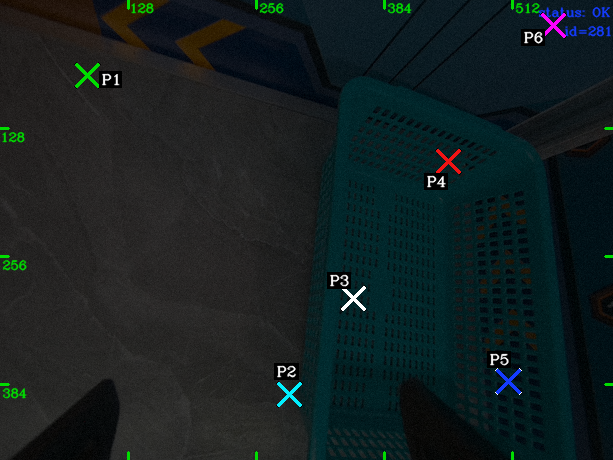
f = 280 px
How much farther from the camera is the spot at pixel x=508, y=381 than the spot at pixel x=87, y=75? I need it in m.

0.062 m

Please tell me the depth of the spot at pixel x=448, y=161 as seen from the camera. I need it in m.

0.394 m

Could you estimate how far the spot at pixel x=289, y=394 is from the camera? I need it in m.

0.305 m

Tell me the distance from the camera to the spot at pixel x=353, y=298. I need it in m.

0.364 m

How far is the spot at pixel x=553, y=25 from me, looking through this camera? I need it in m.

0.334 m

